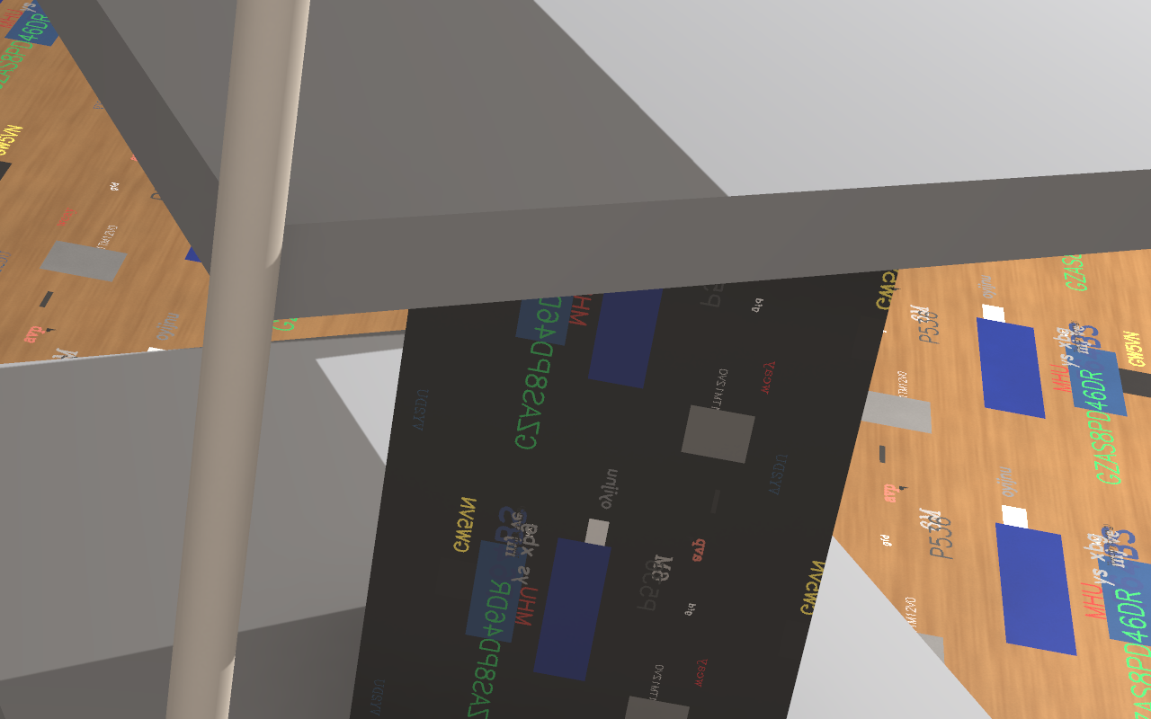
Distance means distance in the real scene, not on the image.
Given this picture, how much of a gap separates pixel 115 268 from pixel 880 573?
0.378 metres

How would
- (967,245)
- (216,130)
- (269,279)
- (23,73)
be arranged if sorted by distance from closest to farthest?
(269,279) → (216,130) → (967,245) → (23,73)

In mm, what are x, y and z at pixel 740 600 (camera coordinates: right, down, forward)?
(35, 51, 543)

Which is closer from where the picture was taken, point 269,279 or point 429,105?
point 269,279

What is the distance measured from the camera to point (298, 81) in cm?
37.8

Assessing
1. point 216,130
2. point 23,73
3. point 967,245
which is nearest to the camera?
point 216,130

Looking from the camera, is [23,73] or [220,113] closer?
[220,113]

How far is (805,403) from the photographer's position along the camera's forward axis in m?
0.518

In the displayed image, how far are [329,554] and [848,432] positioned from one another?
17.5cm

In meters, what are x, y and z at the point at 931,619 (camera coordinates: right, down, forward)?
(0.142, 0.104, 1.028)

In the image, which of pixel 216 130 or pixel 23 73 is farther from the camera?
pixel 23 73

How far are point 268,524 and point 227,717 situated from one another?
8.57 inches

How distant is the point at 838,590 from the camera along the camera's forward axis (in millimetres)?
668

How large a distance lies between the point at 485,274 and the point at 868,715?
0.246 metres

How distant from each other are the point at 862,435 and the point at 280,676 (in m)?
0.582

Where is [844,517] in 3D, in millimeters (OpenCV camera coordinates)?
(114, 67, 1084)

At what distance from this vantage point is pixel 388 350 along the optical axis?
29.05 inches

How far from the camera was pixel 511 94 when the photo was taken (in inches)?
17.69

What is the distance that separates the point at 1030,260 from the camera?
1329mm

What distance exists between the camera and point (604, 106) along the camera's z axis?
45.1 centimetres

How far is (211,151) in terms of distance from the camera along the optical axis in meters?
0.412

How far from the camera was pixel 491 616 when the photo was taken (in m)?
0.550

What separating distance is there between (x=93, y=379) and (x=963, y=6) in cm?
28.5
